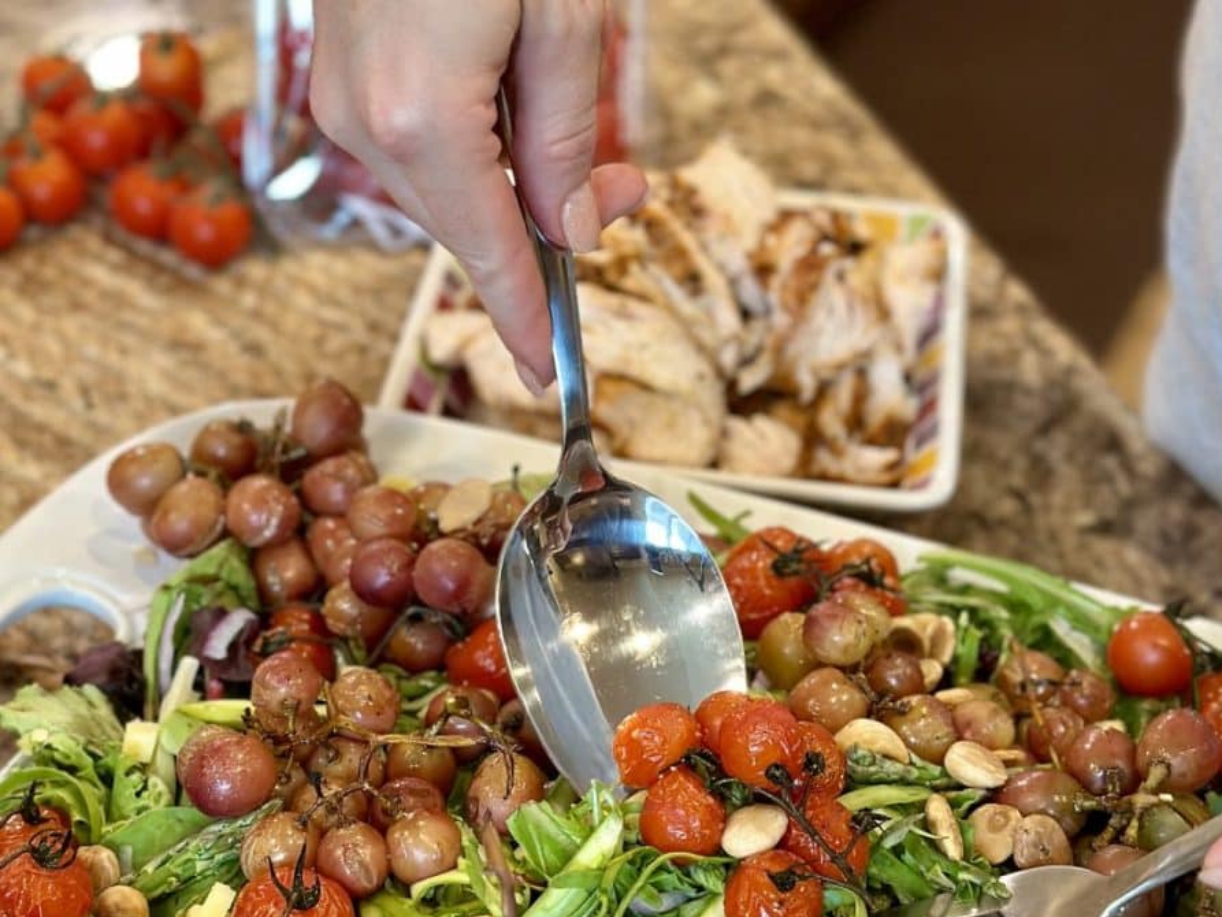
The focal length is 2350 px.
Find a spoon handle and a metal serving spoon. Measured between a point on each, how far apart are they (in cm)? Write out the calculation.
Spoon handle: pixel (559, 310), depth ≈ 60.4 cm
Metal serving spoon: pixel (602, 579), depth ≈ 63.3 cm
Gap across the image ≈ 6.8 cm
Depth gap = 63.3 − 60.4 = 2.9 cm
Straight-line distance = √(gap across the image² + depth gap²) = √(6.8² + 2.9²) = 7.4 cm
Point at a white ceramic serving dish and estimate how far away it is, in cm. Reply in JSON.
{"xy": [931, 367], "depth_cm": 82.5}
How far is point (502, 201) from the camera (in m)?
0.571
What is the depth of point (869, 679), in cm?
64.0
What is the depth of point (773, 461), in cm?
78.1
